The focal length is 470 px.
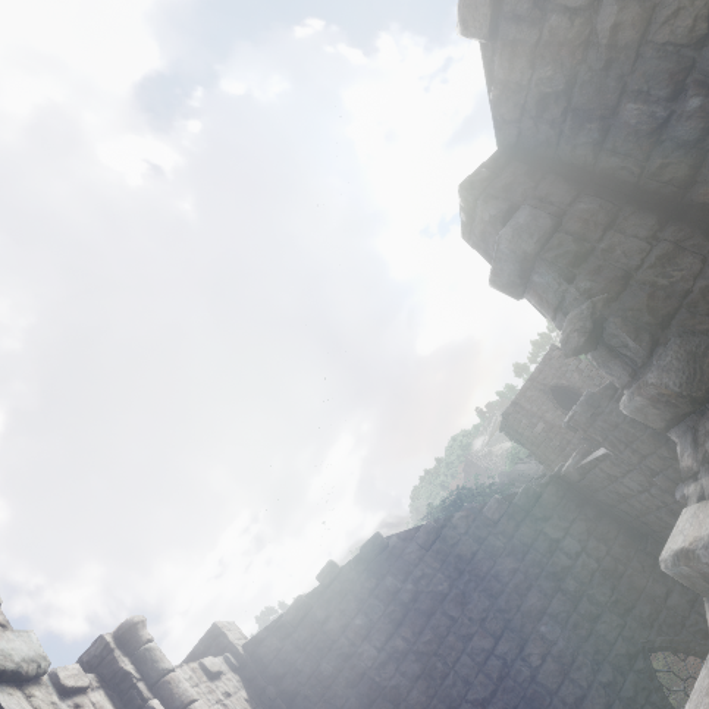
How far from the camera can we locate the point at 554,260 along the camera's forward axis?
5.12 meters

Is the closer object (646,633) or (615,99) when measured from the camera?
(615,99)

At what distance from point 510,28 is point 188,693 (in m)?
10.1

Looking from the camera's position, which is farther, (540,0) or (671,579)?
(671,579)

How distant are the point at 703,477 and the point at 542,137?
3.95 m

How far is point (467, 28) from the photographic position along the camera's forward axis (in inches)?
200

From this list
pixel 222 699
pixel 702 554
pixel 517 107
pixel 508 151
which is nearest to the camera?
pixel 702 554

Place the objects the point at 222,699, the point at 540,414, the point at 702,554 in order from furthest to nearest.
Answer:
1. the point at 540,414
2. the point at 222,699
3. the point at 702,554

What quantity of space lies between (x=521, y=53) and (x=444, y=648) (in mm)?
11930

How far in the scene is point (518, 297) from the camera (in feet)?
19.0

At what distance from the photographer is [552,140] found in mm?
5509

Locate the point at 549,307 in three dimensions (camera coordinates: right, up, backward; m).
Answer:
(2.21, 0.55, -5.44)

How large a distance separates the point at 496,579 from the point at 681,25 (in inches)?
452

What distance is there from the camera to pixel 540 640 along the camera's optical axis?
36.6ft

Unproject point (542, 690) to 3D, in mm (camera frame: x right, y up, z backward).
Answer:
(4125, -7405, -10730)

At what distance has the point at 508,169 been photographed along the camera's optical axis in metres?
5.90

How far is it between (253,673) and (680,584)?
10309 mm

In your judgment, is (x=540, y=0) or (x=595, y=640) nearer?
(x=540, y=0)

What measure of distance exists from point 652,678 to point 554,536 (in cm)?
323

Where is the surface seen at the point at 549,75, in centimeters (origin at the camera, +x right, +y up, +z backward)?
(205, 295, -498)

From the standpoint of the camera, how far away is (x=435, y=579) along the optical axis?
39.6ft

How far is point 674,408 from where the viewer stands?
174 inches

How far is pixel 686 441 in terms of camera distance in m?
4.54
